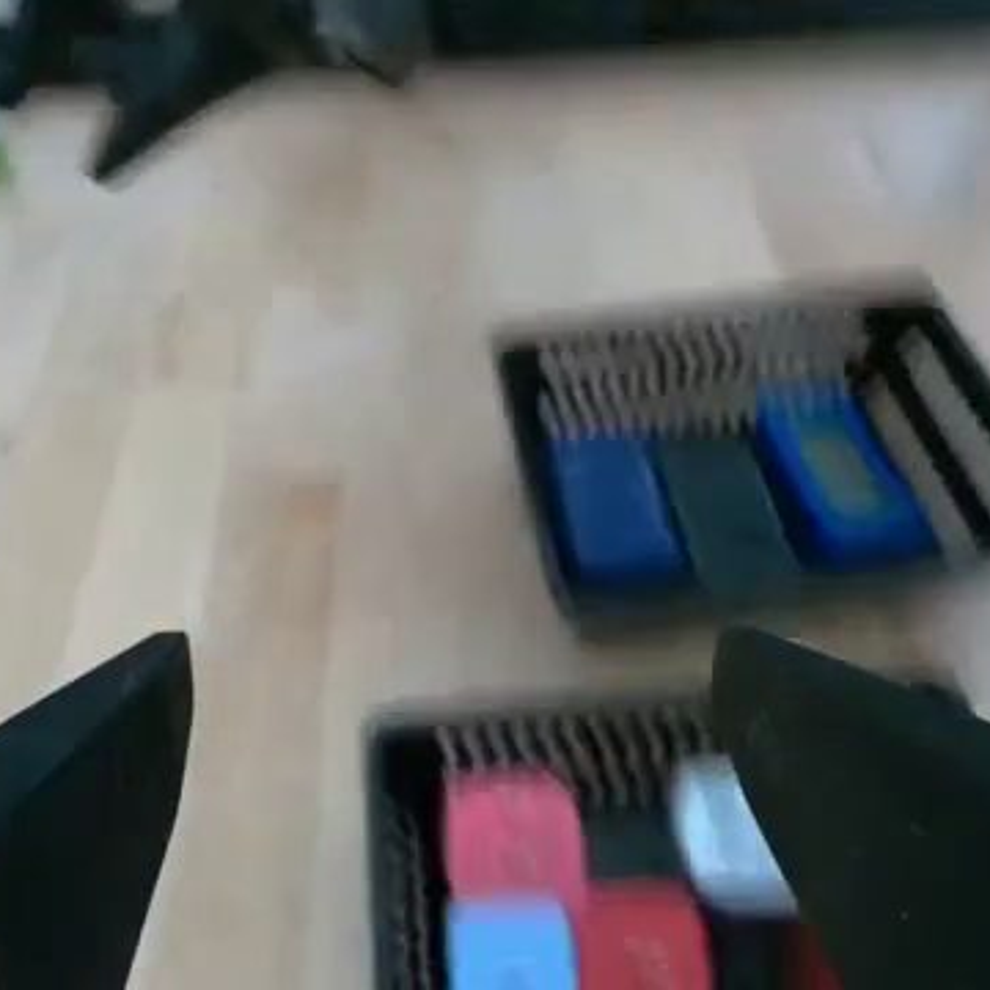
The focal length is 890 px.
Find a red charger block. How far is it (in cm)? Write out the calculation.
Pixel: (515, 840)
Endpoints: (444, 838), (581, 838)
Size in the image = 581 - 444 = 137 px
True size ~ 3.5 cm
Distance from the camera = focal length * true size / size in the image = 890 * 3.5 / 137 = 22.7 cm
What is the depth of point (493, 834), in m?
0.23
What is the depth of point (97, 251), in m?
0.44
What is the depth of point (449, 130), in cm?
47.2
